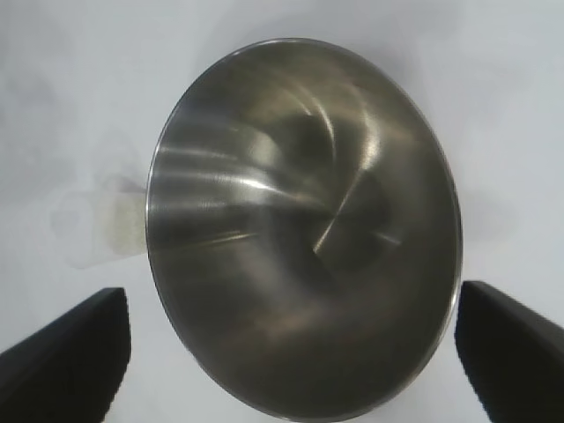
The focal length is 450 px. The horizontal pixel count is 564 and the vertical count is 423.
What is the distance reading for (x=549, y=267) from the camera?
25.4cm

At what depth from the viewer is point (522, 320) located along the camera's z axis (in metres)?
0.096

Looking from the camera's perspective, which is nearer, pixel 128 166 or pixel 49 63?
pixel 128 166

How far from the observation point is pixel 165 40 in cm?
39.0

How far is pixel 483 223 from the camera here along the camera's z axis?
27.2cm

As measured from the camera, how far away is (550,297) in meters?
0.254

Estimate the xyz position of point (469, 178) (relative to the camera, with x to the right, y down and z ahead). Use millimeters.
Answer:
(112, -14, 276)

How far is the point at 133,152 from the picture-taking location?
405 mm

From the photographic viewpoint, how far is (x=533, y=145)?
0.259 metres

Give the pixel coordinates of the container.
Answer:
(304, 229)

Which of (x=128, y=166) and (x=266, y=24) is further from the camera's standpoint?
(x=128, y=166)

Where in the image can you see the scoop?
[107,225]

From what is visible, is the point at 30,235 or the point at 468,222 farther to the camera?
the point at 30,235

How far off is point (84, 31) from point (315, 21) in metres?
0.254

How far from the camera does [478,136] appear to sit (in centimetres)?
27.4

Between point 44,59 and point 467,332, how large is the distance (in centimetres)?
50.1

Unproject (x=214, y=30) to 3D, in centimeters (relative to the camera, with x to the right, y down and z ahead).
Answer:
(-5.6, -13.6, 36.2)

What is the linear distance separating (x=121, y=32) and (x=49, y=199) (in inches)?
7.28

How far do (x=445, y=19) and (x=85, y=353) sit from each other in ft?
0.900
